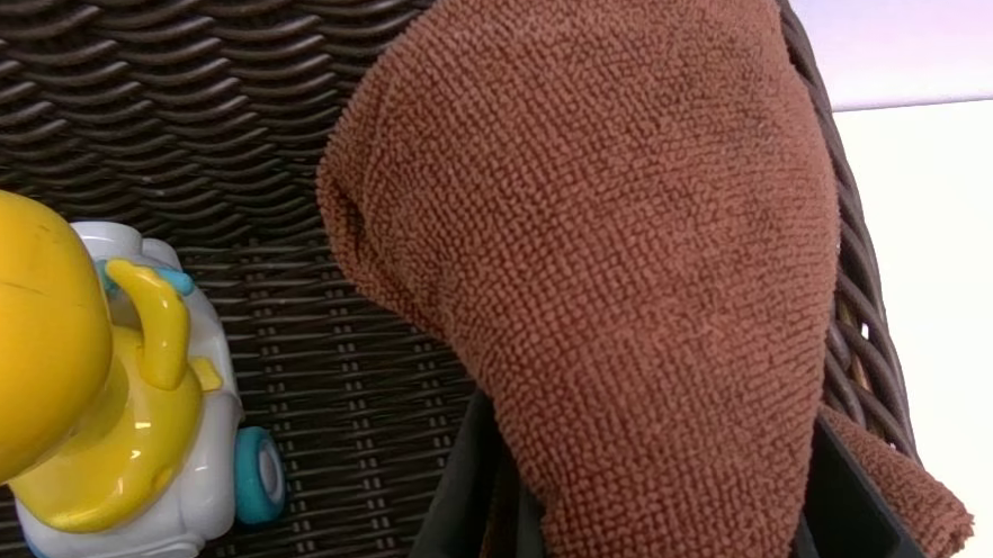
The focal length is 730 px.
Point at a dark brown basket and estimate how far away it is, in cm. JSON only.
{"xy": [125, 83], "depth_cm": 16.3}
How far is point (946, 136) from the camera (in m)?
0.270
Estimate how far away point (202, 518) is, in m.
0.169
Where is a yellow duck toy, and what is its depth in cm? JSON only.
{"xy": [45, 395], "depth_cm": 11.4}
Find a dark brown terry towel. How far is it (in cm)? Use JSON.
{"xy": [580, 198], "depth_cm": 7.7}
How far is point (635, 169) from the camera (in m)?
0.078
